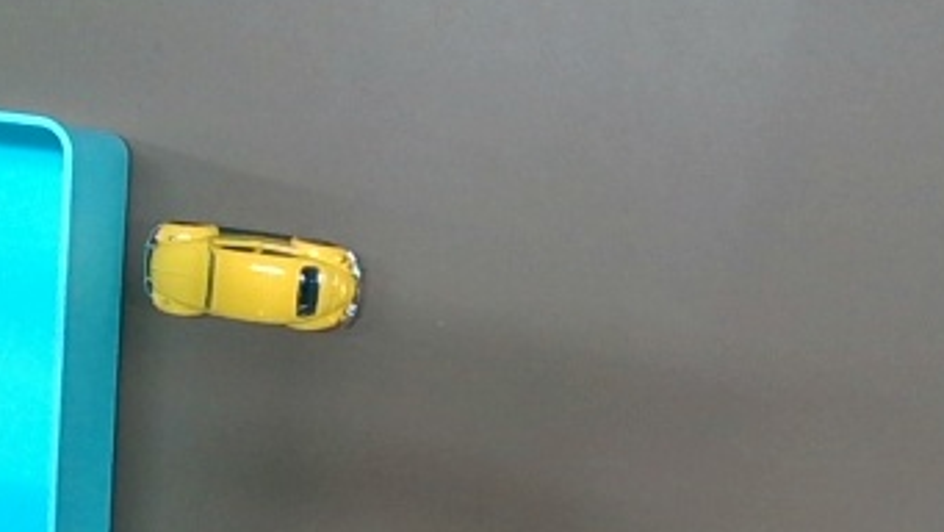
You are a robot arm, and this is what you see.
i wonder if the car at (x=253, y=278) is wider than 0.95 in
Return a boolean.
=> True
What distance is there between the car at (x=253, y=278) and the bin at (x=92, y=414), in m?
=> 0.105
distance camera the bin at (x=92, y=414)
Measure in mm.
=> 534
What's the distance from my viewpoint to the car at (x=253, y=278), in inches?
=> 21.1
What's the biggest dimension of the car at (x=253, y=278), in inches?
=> 4.4
